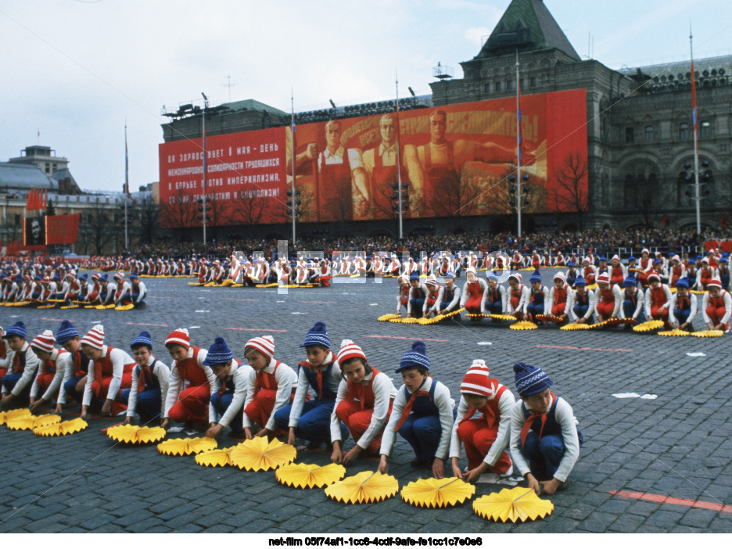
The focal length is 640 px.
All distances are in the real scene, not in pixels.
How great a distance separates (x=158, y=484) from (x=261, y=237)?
67.3 meters

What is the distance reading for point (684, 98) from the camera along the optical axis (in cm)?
6003

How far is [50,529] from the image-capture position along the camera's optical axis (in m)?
4.76

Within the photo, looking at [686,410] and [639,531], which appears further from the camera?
[686,410]

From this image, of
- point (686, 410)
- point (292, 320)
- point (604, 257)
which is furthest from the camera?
point (604, 257)

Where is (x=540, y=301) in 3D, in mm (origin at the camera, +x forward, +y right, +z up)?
(15510, 4237, -657)

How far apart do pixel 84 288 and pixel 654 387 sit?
883 inches

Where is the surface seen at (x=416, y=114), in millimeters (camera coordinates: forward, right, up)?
(60623, 4787, 15181)

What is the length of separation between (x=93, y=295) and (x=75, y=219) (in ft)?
73.9

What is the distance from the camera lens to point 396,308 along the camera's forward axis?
1949cm

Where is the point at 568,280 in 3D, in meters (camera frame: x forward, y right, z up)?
(17.89, 5.68, -0.16)

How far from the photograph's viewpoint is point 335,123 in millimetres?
65177

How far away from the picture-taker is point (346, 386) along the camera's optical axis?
6187 millimetres

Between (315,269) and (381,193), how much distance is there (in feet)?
105

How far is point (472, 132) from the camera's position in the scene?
58.1 m

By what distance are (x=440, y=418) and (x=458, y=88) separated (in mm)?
62189

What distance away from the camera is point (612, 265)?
62.8ft

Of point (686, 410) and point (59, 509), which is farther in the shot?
point (686, 410)

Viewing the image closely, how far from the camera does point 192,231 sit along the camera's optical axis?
7713cm

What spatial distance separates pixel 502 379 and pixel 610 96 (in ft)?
195

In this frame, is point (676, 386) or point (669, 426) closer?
point (669, 426)

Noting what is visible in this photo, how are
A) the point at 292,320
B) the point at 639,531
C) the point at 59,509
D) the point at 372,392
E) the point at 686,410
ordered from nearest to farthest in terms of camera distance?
the point at 639,531 → the point at 59,509 → the point at 372,392 → the point at 686,410 → the point at 292,320

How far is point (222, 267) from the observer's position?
3512cm
